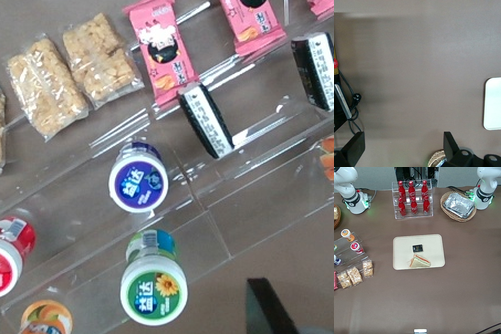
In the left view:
Grasp planning: width of the green-lidded white gum bottle at (153, 288)? Answer: 5.2 centimetres.
How long is the green-lidded white gum bottle at (153, 288) from one end to the other? Answer: 8.9 centimetres.
So how far away from us is the green-lidded white gum bottle at (153, 288) in this picture? Answer: 34.3 centimetres.
